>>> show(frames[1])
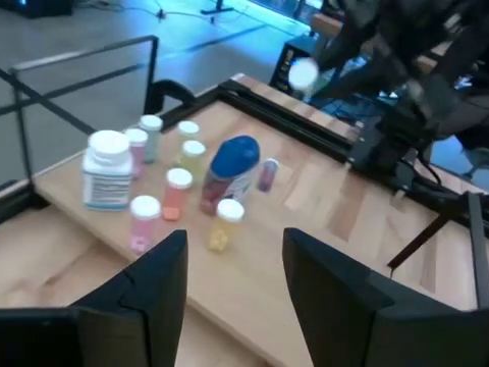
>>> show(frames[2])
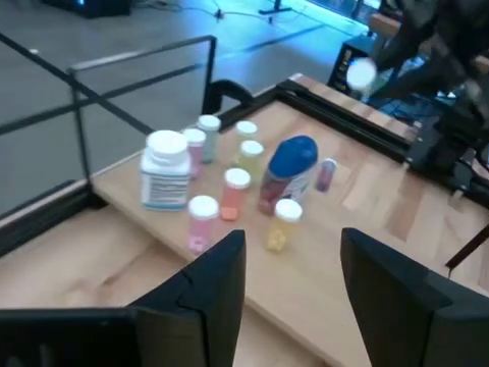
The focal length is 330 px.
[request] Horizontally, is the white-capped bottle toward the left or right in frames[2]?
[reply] left
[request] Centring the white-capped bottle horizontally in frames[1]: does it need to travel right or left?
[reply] right
